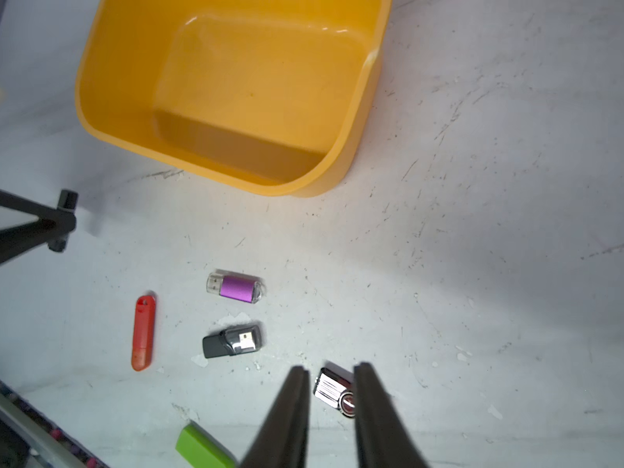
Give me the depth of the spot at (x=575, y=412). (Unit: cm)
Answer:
about 15.4 centimetres
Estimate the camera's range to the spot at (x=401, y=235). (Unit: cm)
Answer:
about 19.8 centimetres
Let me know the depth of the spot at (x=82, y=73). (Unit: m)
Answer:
about 0.237 metres
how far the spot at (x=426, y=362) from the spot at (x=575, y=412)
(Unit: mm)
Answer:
about 89 millimetres
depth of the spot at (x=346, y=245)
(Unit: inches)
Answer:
about 8.3 inches
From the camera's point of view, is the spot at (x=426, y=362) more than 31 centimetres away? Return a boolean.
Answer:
false
